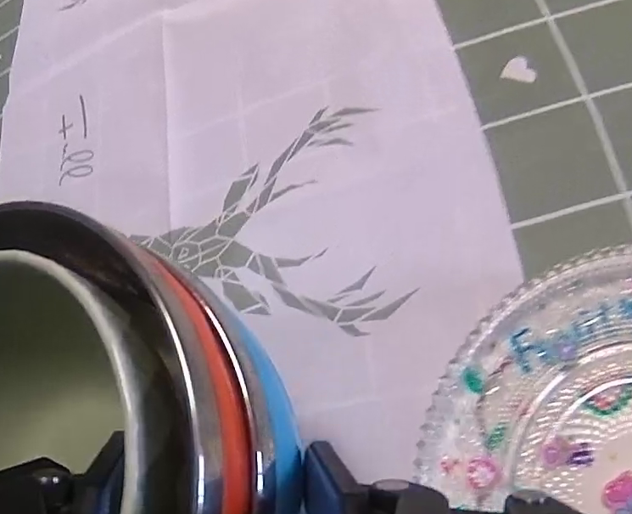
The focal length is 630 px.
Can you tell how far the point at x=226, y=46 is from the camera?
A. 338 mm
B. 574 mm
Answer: A. 338 mm
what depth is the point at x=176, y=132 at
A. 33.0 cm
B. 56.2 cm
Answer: A. 33.0 cm
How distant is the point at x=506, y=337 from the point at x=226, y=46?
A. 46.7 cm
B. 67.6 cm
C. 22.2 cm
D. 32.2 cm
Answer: C. 22.2 cm
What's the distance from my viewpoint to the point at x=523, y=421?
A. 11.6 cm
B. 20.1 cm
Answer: B. 20.1 cm
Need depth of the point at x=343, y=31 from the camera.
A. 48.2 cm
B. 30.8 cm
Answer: B. 30.8 cm
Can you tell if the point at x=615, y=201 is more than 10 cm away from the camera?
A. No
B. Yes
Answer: B. Yes
